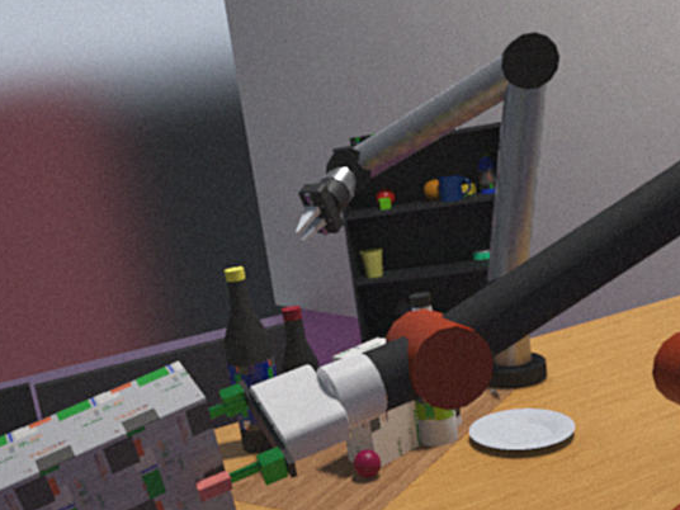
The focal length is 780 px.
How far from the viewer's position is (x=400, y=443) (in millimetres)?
1159

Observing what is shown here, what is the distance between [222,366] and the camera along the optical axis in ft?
8.559

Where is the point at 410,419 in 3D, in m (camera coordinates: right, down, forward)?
(0.107, 0.250, 1.175)

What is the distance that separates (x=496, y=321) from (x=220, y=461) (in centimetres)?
28.4

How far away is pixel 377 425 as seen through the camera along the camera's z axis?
1125 mm

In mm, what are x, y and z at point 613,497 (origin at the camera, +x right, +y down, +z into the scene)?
(335, 299, 955)

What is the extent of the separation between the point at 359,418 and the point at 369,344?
1.562 ft

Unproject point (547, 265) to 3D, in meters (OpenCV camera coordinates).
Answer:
(0.194, 0.011, 0.738)

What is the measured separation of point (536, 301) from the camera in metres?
0.731

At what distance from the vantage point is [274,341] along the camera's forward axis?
2.680 meters

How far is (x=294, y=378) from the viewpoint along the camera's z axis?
2.380 ft

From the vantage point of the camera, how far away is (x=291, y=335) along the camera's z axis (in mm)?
1210

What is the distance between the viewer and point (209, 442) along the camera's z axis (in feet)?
2.131

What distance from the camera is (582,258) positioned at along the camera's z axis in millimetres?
734
